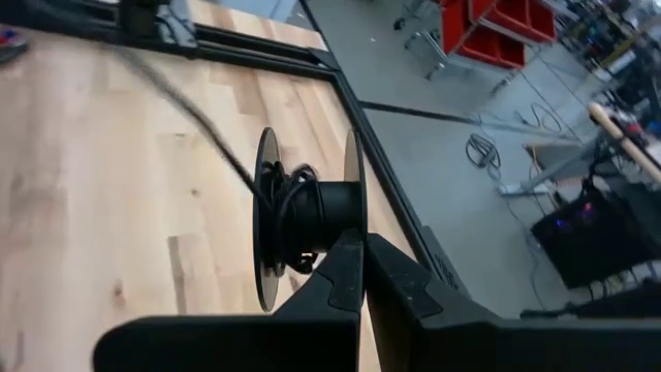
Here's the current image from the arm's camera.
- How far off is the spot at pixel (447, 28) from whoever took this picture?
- Approximately 2912mm.
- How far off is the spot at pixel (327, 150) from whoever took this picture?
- Approximately 591mm.
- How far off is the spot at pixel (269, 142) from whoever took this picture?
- Approximately 133mm.
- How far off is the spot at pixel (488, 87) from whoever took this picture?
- Approximately 3583mm.
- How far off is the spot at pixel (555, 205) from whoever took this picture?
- Approximately 2721mm.
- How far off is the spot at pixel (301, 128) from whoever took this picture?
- Approximately 590mm.
